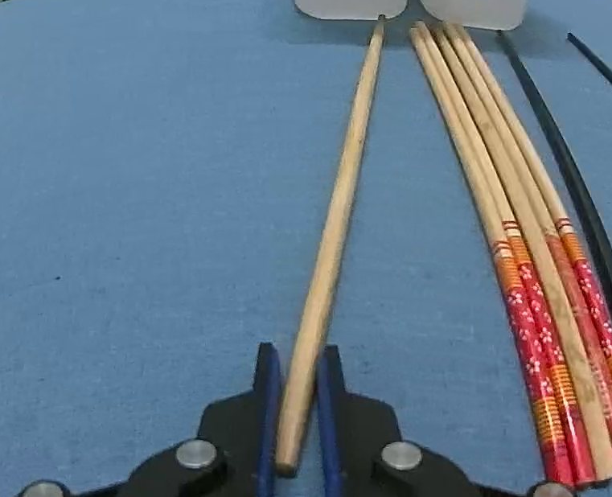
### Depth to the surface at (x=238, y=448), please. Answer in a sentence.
Measured from the camera, the surface at (x=238, y=448) is 8.4 cm away.

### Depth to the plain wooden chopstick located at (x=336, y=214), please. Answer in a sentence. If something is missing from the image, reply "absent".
From where the picture was taken, the plain wooden chopstick located at (x=336, y=214) is about 16.1 cm away.

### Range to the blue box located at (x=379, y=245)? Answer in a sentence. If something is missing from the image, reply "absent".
absent

